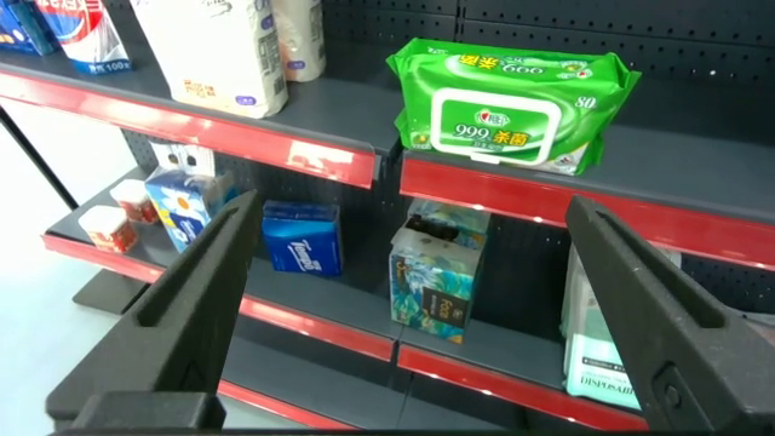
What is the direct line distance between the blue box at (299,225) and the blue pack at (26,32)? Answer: 19.7in.
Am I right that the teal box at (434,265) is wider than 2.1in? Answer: Yes.
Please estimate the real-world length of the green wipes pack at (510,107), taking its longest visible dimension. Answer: 7.4in.
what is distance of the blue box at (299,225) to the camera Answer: 28.7in.
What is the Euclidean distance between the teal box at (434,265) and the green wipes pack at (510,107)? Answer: 11.3in.
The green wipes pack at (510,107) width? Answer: 4.3in.
